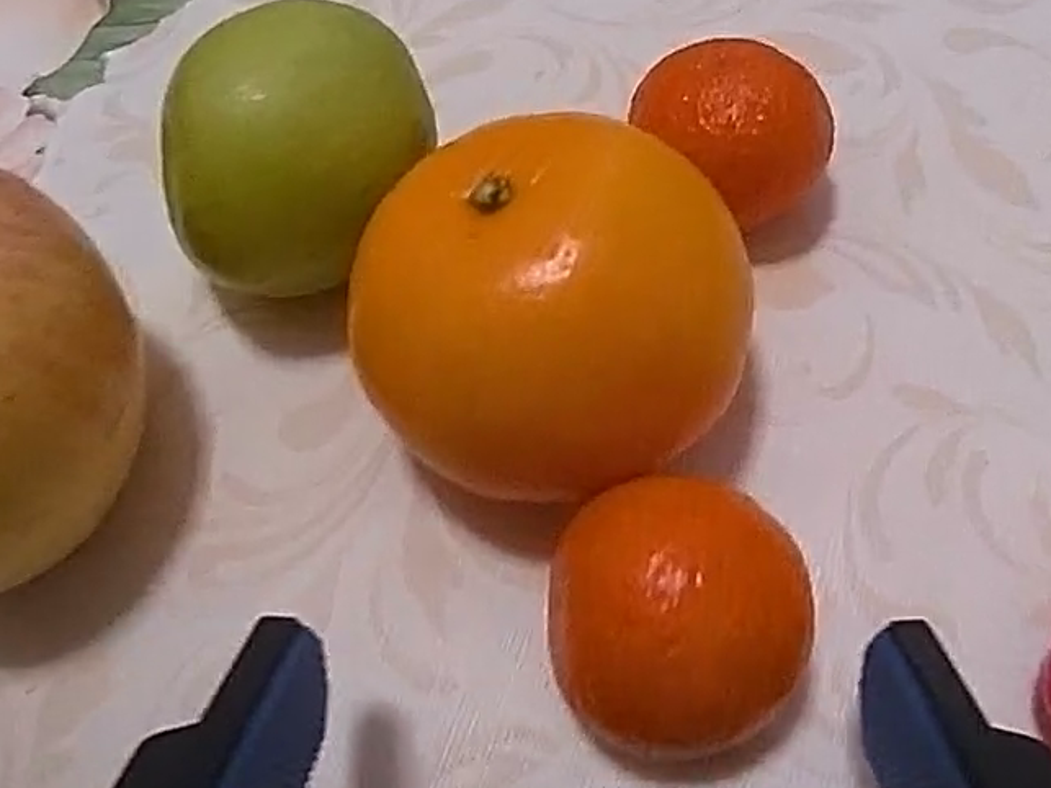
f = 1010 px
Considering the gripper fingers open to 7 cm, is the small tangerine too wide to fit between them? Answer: No
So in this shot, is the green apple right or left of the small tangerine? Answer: Left
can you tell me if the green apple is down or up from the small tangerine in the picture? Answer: Up
